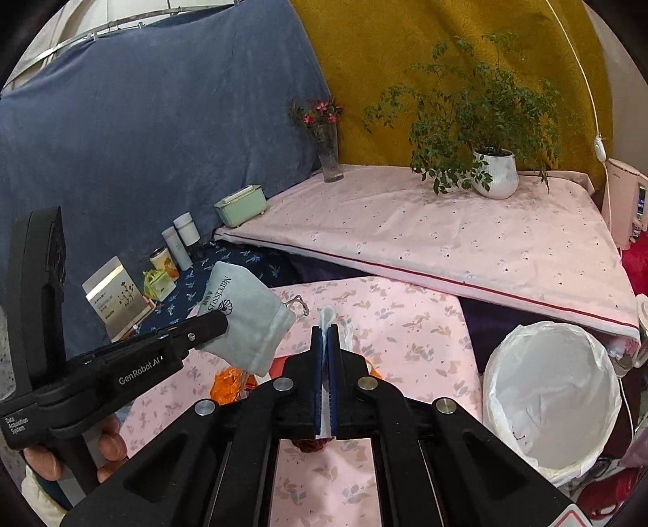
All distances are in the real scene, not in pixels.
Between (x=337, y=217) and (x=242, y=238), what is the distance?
36.3 centimetres

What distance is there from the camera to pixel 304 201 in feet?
3.288

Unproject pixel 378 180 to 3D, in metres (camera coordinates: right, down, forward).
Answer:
(0.220, -0.384, 0.986)

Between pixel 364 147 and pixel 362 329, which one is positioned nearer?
pixel 362 329

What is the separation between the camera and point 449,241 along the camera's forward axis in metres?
0.510

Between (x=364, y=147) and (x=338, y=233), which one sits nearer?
(x=338, y=233)

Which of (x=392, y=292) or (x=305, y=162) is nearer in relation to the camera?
(x=392, y=292)

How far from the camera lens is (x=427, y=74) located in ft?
2.157

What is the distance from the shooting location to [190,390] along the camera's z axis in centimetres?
41.0

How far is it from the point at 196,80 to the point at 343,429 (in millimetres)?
1208

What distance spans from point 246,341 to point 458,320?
351 mm

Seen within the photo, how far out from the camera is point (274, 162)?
113.5 cm

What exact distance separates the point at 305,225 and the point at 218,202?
458 mm

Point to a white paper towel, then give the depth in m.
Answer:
[329,320], 0.131 m

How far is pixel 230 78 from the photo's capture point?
0.807m

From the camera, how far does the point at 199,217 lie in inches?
38.63

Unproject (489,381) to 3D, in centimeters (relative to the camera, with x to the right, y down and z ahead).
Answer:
(21.2, 14.1, 25.1)

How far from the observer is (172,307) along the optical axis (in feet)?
2.395

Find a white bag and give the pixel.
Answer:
(551, 397)
